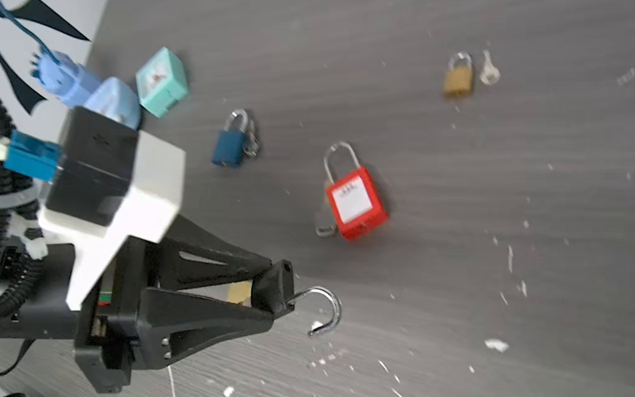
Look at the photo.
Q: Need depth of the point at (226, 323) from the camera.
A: Close to 22.1 centimetres.
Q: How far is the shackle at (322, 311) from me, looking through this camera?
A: Somewhere near 34.6 centimetres.
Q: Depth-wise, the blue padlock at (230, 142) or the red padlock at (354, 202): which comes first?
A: The red padlock, by the look of it.
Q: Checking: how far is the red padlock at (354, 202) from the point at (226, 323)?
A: Straight line: 16.4 centimetres.
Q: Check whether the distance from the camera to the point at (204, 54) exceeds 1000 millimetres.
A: No.
